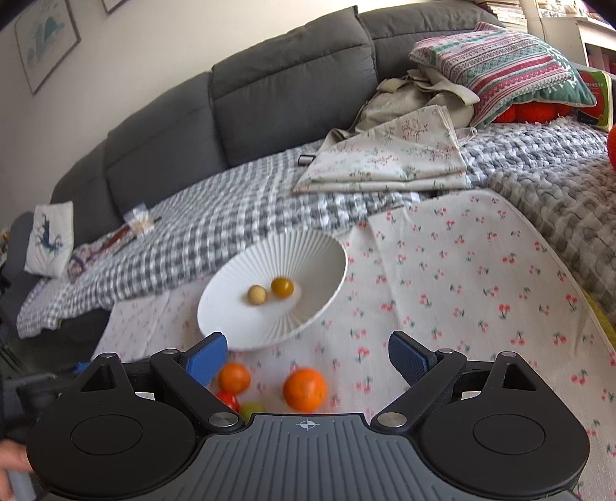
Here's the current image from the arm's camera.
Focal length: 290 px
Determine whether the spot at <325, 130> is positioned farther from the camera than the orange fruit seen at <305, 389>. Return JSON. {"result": true}
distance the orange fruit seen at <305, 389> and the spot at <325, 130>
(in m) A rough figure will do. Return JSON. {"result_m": 0.78}
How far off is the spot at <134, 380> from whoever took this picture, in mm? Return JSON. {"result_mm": 75}
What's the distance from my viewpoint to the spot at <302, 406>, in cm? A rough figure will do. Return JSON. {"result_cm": 24}
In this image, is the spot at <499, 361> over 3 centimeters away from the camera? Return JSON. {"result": true}
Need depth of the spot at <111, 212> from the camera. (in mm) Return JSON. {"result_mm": 1063}
